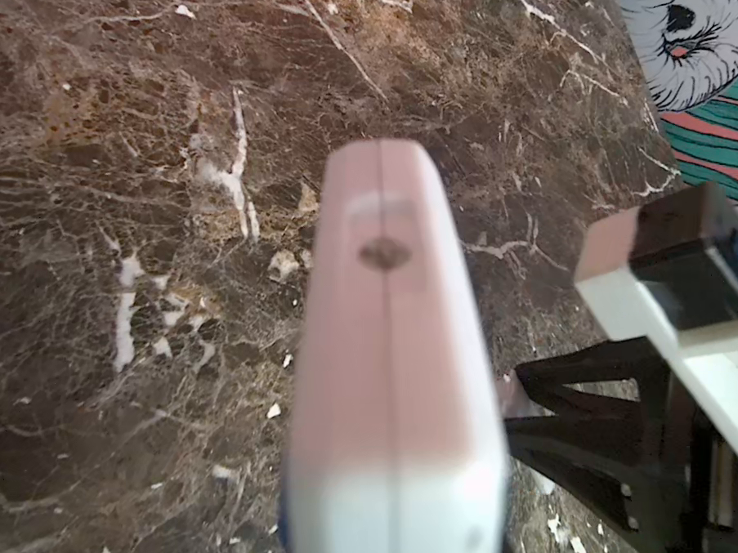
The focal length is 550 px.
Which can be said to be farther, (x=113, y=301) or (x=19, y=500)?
(x=113, y=301)

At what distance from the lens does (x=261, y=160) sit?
0.262 m

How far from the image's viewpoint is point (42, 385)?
0.619ft

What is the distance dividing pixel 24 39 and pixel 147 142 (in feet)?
0.179

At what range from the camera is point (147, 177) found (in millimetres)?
224

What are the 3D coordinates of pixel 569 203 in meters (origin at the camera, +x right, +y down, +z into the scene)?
(0.169, -0.059, 0.454)

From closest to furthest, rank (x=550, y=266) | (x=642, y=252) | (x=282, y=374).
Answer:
(x=642, y=252) < (x=282, y=374) < (x=550, y=266)

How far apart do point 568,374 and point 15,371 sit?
0.216m

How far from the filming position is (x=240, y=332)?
237 mm

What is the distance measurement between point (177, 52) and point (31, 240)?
0.102 meters

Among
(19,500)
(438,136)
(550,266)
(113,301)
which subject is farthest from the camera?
(550,266)

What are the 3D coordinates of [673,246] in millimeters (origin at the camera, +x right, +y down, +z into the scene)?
(86, -8, 151)

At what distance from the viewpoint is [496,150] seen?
1.314 feet

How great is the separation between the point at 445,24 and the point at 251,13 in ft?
0.584

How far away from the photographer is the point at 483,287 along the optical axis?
1.148ft

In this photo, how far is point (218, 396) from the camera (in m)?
0.225

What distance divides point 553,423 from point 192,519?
0.474 feet

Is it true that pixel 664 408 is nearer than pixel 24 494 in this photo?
No

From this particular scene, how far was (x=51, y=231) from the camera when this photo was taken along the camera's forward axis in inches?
7.82

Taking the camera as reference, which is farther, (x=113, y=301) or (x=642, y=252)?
(x=113, y=301)

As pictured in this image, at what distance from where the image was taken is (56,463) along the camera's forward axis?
7.38 inches

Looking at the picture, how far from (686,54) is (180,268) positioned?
0.771 metres

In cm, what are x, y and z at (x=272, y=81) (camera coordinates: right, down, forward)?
(-5.0, -9.6, 27.7)
